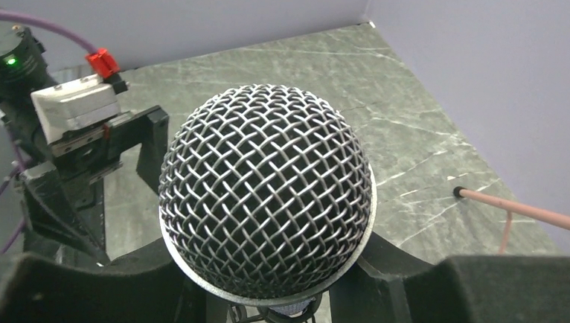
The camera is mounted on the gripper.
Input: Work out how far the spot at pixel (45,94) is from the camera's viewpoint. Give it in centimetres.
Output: 24.1 cm
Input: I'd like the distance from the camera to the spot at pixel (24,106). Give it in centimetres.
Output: 30.2 cm
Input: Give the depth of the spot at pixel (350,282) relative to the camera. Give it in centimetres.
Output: 8.5 cm
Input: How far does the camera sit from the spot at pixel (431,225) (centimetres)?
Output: 54.6 cm
